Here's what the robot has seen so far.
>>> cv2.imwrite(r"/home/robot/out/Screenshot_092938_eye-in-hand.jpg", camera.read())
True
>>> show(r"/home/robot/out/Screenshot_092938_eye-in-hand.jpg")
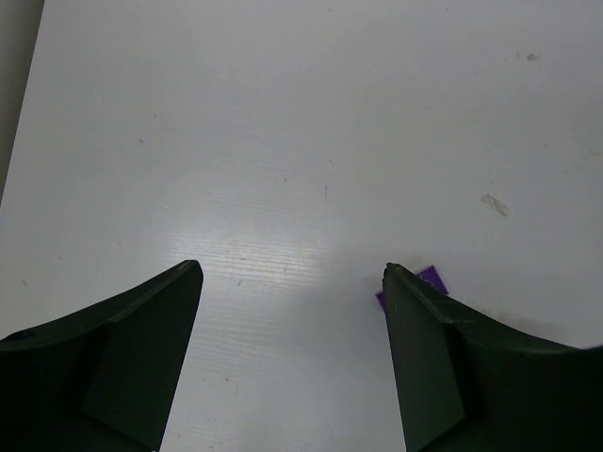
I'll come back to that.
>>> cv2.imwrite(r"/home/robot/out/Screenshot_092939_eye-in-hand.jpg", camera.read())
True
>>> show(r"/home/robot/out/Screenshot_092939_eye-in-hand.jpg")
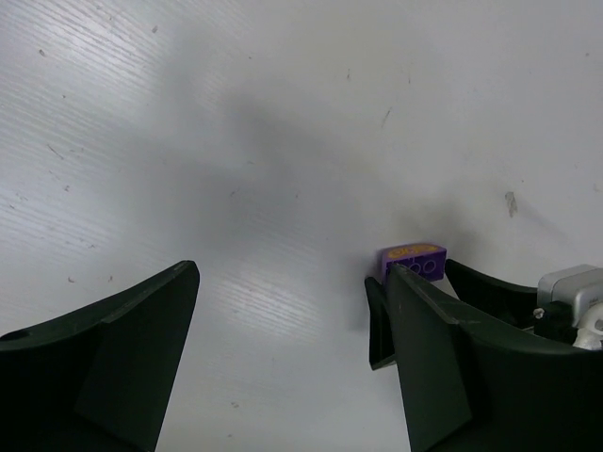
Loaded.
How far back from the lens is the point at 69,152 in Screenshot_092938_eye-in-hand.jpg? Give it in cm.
42.2 cm

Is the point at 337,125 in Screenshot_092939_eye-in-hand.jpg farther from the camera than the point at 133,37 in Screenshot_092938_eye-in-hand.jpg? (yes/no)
no

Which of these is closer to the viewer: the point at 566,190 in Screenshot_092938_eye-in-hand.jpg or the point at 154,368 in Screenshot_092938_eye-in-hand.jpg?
the point at 154,368 in Screenshot_092938_eye-in-hand.jpg

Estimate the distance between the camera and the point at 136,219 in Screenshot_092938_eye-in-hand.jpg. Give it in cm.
40.6 cm

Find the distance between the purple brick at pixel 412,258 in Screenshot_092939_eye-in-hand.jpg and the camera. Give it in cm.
32.6 cm

